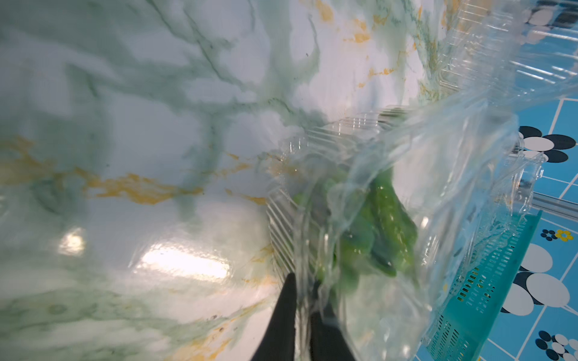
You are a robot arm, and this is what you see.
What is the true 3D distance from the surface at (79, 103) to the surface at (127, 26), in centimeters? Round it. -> 3 cm
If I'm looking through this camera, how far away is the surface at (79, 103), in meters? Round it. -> 0.07 m
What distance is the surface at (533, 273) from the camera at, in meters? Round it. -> 0.59 m
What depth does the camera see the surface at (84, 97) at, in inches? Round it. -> 3 in
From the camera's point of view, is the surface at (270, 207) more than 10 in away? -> No
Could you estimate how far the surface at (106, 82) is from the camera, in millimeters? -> 69 mm
